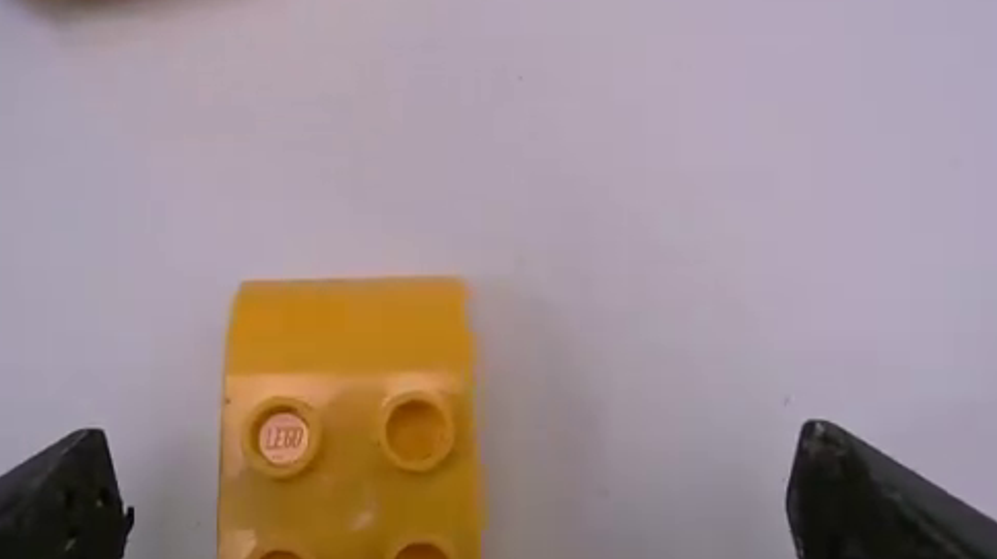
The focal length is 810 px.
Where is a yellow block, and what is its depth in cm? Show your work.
Position in the image: (349, 487)
Edges: (221, 470), (477, 470)
Size in the image = 477 - 221 = 256 px
Real size: about 3.1 cm
Distance = focal length * real size / size in the image = 810 * 3.1 / 256 = 9.8 cm
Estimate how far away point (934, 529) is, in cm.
6.7
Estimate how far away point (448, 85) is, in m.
0.142
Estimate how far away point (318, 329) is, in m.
0.105
